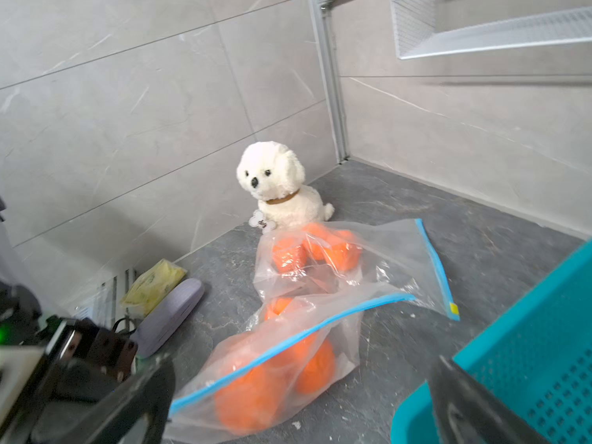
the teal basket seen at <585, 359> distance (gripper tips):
40 centimeters
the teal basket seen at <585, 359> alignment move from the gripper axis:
32 centimeters right; 19 centimeters down
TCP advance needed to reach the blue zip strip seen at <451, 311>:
23 centimeters
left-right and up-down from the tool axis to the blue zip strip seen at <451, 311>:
21 centimeters right; 20 centimeters down
